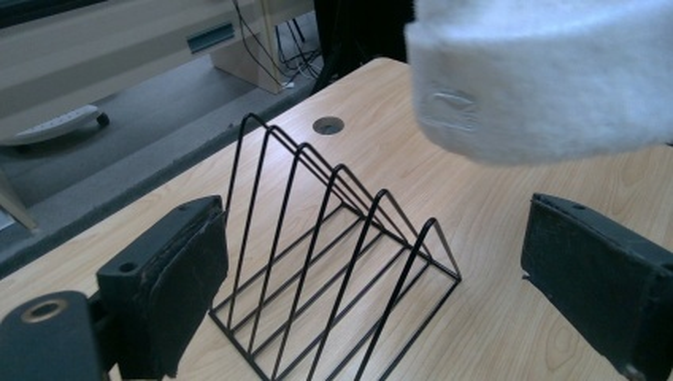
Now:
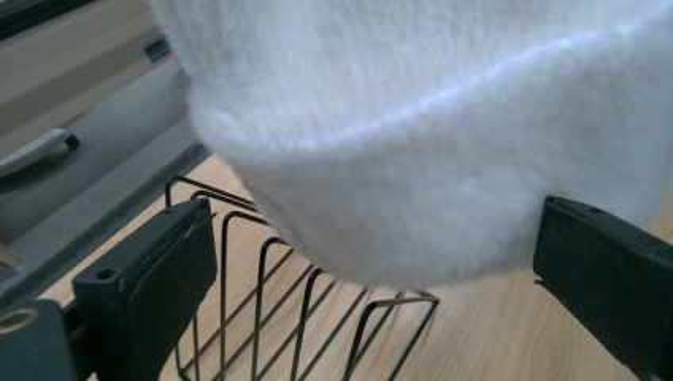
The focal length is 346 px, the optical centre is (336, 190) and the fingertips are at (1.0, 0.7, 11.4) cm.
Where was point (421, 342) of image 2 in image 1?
[444, 310]
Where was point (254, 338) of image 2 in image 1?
[302, 274]
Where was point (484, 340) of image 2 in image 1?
[503, 318]
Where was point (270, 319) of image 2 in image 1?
[322, 256]
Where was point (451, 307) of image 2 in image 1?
[473, 286]
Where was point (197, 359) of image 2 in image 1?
[234, 297]
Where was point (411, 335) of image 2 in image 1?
[437, 301]
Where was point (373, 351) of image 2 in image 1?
[410, 299]
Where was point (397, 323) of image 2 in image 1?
[430, 283]
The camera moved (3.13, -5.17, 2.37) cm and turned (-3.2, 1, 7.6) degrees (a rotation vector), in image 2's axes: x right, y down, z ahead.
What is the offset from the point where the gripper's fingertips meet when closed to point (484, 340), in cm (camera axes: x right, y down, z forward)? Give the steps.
In image 1: (503, 318)
Lens distortion: small
With the camera's turn undone = (503, 318) rotated by (3.2, -1, -7.6) degrees = (507, 274)
Shift in y = 274 - 340 = -66 px
Pixels from centre = 274 - 190 = 84 px
Depth = (focal length · move down - pixels from centre · move ahead) / shift = (346 · (-5.17) - 84 · 2.37) / (-66) = (-1788.82 - 199.08) / (-66) = -1987.9 / (-66) = 30.1 cm
Right of the camera = (x - centre x) · depth / focal length = (484 - 336) · 30.1 / 346 = 12.9 cm
Down from the camera = (y - centre y) · depth / focal length = (340 - 190) · 30.1 / 346 = 13.0 cm
From the fingertips = (right, down, depth) - fingertips = (12.9, 13.0, 30.1) - (1.0, 0.7, 11.4) = (11.9, 12.3, 18.7) cm
Between the fingers? no
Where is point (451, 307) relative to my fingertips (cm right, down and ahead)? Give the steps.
In image 1: (473, 286)
Lens distortion: small
With the camera's turn undone = (473, 286) rotated by (3.2, -1, -7.6) degrees = (474, 247)
Shift in y = 247 - 307 = -60 px
Pixels from centre = 247 - 190 = 57 px
Depth = (focal length · move down - pixels from centre · move ahead) / shift = (346 · (-5.17) - 57 · 2.37) / (-60) = (-1788.82 - 135.09) / (-60) = -1923.91 / (-60) = 32.1 cm
Right of the camera = (x - centre x) · depth / focal length = (451 - 336) · 32.1 / 346 = 10.7 cm
Down from the camera = (y - centre y) · depth / focal length = (307 - 190) · 32.1 / 346 = 10.9 cm
From the fingertips = (right, down, depth) - fingertips = (10.7, 10.9, 32.1) - (1.0, 0.7, 11.4) = (9.7, 10.2, 20.7) cm
Between the fingers? no
